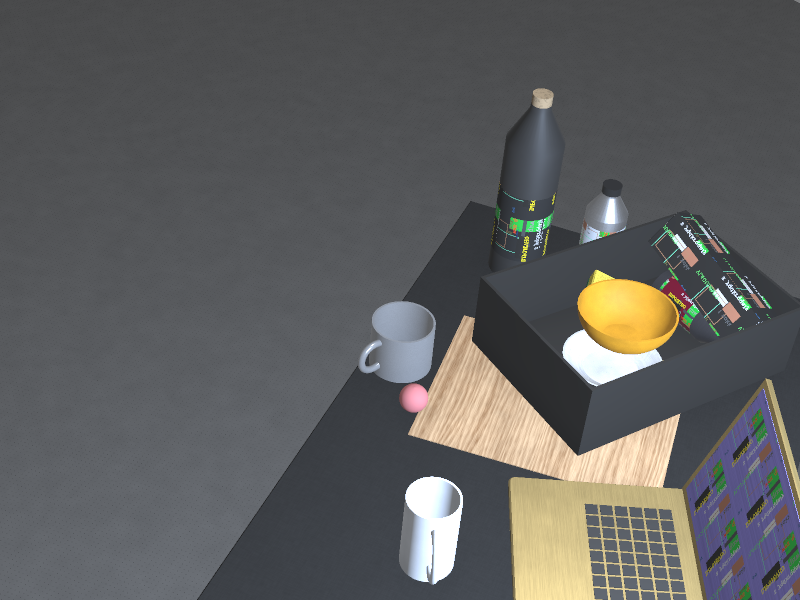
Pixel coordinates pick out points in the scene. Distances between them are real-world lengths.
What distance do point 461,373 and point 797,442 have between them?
0.473 meters

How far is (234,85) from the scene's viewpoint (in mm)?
4123

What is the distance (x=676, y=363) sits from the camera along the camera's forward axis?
170.9cm

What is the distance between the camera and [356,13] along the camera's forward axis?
456.6cm

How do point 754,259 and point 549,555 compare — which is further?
point 754,259

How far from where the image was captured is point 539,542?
1582 mm

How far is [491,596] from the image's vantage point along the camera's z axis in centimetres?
152.8

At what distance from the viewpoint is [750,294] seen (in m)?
1.813

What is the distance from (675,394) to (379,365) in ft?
1.345

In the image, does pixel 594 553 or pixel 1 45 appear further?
pixel 1 45

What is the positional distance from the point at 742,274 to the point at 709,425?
0.230m

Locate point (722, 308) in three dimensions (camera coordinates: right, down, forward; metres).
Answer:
(0.455, 0.012, 1.807)

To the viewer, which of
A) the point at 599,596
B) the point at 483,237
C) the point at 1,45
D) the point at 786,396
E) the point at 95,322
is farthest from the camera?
the point at 1,45

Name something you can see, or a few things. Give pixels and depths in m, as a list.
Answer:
- bottle (527, 185): 1.886 m
- mug (400, 354): 1.770 m

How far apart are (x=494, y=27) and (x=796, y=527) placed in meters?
3.400

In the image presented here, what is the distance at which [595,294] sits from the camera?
1.815 m

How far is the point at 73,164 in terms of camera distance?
12.193ft

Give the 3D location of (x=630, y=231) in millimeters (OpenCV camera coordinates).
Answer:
(345, -103, 1921)
